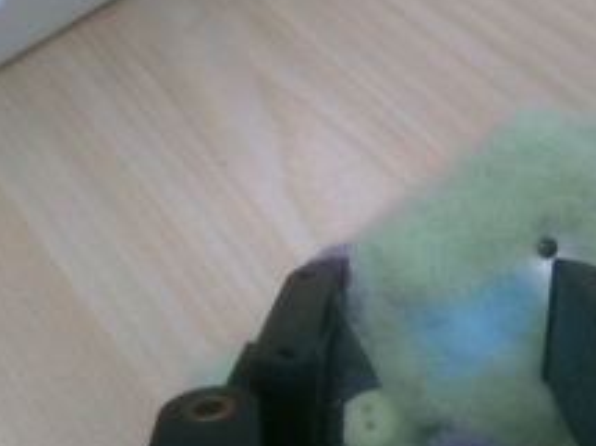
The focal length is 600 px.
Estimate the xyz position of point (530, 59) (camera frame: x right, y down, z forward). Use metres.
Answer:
(0.063, -0.045, 0.159)

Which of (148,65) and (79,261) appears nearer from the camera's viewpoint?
(79,261)

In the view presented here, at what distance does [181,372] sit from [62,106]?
0.277ft

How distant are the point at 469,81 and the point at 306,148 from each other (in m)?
0.047

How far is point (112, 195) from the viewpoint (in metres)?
0.161

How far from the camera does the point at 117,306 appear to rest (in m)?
0.147

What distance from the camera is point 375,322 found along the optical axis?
0.351 ft

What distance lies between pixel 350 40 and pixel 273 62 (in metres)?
0.022

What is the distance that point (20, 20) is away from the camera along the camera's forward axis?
6.92 inches

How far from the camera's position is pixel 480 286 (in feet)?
0.350

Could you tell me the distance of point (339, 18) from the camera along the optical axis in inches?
6.92

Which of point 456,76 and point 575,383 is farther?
point 456,76

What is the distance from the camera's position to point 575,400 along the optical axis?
0.079m

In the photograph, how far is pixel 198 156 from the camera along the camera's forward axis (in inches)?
6.38

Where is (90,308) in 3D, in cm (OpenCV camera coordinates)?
(-4.7, 2.0, 14.8)

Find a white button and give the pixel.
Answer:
(370, 419)

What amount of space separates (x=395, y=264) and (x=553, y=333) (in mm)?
33

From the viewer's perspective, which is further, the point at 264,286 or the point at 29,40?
the point at 29,40
